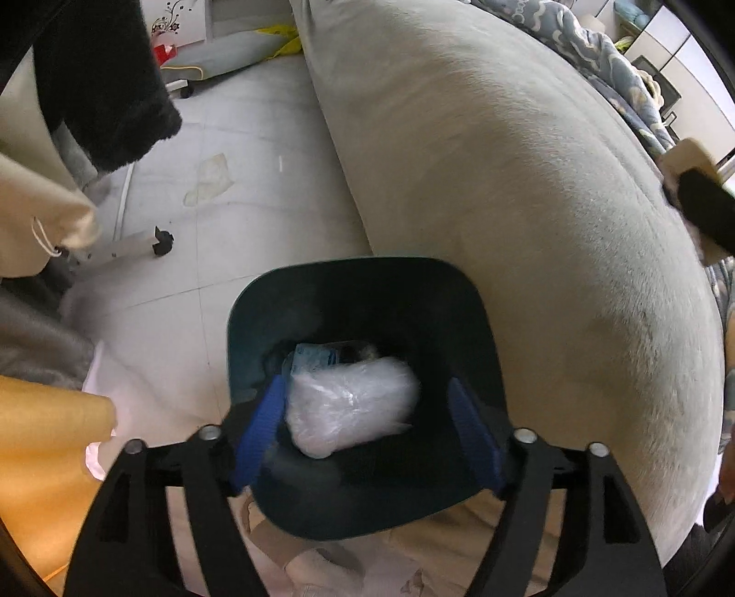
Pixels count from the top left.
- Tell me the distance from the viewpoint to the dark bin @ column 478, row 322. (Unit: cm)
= 24.6
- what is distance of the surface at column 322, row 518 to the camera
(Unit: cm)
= 18.3
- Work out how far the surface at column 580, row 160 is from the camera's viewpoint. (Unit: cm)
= 14.4
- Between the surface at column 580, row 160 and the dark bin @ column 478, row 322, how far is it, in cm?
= 16.9
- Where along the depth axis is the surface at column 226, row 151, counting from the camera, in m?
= 0.573
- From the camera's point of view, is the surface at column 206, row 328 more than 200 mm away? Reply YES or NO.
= YES
